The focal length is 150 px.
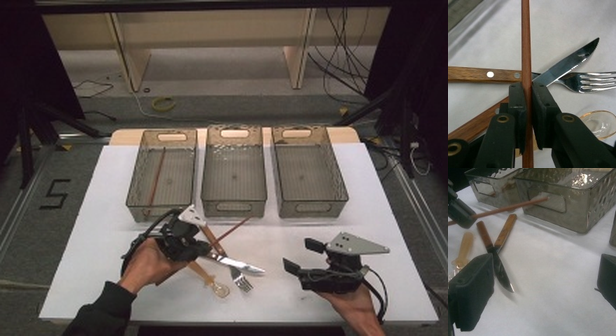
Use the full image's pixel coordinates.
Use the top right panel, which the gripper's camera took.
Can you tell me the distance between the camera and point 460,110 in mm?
143

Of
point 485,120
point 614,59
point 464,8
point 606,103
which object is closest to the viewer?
point 485,120

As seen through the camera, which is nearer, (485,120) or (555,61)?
(485,120)

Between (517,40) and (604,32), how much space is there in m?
0.118

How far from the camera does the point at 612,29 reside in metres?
0.219

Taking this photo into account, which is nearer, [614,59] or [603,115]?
[603,115]

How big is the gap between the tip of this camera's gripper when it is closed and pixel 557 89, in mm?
68

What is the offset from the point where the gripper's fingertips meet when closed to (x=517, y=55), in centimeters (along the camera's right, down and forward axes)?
(-1.3, -4.0, 6.1)

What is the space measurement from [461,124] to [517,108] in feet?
0.310

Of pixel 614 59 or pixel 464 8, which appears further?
pixel 614 59

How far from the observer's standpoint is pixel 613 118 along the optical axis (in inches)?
7.01

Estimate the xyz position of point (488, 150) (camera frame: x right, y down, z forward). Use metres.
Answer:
(-0.015, 0.022, 0.050)

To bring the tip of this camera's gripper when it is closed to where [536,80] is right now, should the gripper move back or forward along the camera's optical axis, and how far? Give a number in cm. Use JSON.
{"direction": "forward", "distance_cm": 4.4}

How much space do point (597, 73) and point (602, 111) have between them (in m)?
0.043

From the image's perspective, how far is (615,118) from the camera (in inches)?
7.03

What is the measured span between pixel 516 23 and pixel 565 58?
0.245 ft

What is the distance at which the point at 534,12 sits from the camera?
0.199m

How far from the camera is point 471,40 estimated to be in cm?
16.7

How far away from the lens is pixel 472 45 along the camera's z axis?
0.545 ft

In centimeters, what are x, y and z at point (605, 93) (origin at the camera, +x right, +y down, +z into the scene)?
(8.3, 1.1, 18.6)

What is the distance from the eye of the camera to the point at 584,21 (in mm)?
212

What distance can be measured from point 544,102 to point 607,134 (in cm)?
12.7

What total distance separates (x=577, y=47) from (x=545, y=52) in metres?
0.043

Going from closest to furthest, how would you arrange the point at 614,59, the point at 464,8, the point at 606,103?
1. the point at 464,8
2. the point at 606,103
3. the point at 614,59

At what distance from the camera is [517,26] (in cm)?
18.7

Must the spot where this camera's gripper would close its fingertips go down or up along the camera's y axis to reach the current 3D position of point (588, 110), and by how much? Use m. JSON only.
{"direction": "down", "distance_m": 0.021}

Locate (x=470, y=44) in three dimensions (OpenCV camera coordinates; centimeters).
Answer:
(-7.0, -4.5, 16.6)
